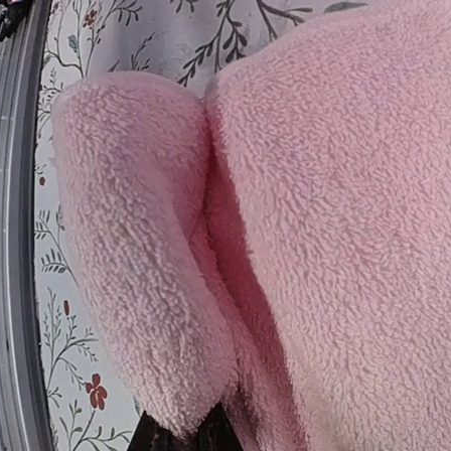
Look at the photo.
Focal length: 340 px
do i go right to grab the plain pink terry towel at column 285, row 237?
Yes.
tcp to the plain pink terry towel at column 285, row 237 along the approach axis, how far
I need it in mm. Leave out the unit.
9
